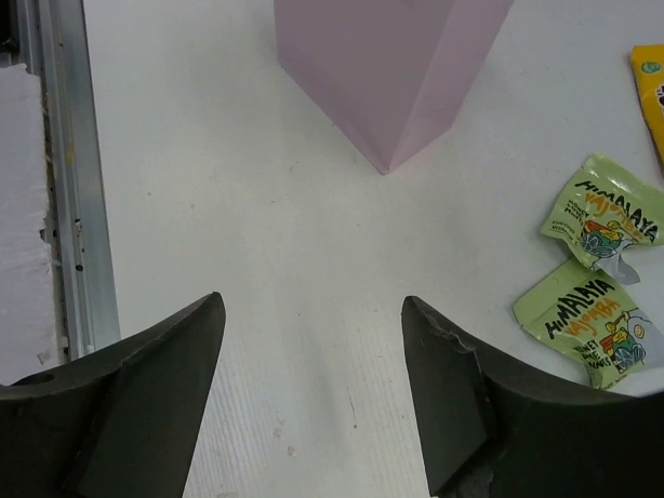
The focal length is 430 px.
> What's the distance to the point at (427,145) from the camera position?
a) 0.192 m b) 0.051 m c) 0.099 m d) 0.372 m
d
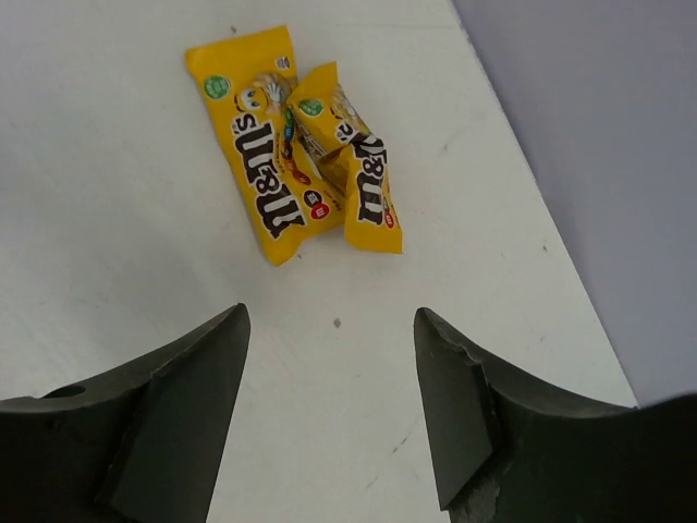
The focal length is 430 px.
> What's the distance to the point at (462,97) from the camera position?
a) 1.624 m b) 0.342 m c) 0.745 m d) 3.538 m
b
